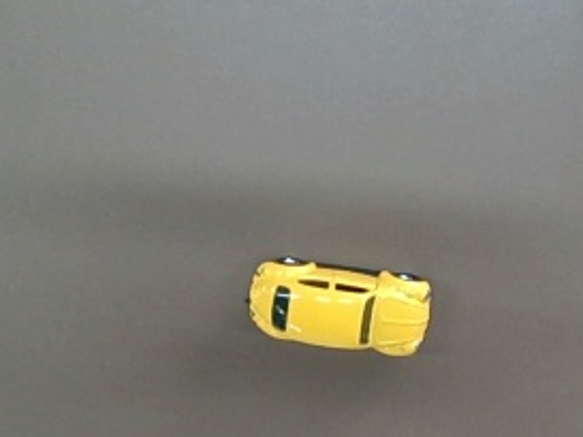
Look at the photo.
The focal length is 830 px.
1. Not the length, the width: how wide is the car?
Around 4.8 centimetres.
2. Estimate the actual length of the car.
Around 10.7 centimetres.
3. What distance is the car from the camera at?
Around 46.5 centimetres.
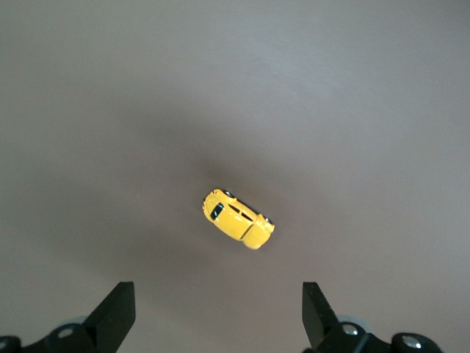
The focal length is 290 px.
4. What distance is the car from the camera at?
Around 38.0 centimetres.
